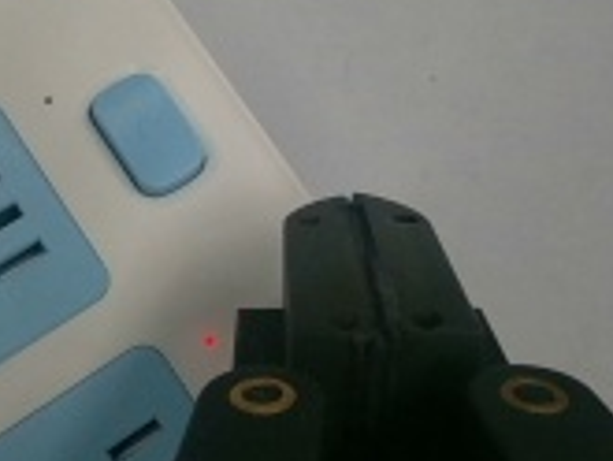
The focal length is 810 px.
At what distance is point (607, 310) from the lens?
0.522ft

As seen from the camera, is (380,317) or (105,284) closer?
(380,317)

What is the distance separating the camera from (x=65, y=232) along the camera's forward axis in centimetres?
11.3

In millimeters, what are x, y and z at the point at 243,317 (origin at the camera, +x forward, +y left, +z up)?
(93, 7, -10)

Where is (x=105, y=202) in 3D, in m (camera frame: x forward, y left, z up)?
(0.115, 0.029, 0.004)

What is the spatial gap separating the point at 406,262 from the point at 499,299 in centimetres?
7.3

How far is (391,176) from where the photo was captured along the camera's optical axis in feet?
0.516

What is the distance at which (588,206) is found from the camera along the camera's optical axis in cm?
16.4

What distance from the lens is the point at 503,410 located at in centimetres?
6.9

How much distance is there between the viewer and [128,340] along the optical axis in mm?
111

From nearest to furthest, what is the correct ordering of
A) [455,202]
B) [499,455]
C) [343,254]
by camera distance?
[499,455] → [343,254] → [455,202]

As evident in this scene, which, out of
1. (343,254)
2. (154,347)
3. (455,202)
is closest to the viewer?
(343,254)

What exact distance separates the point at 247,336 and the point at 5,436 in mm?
40

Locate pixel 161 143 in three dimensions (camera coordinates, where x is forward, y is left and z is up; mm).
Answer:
(118, 21, 13)

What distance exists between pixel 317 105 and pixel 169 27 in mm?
41

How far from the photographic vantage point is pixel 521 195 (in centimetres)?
16.2

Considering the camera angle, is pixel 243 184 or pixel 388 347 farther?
pixel 243 184

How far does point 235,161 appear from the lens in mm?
121

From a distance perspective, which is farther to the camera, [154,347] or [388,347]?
[154,347]

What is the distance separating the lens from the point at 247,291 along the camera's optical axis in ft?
0.382

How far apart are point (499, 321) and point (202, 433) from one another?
9.9cm

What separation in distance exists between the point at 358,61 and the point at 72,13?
0.202 feet

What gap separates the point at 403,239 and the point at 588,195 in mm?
87
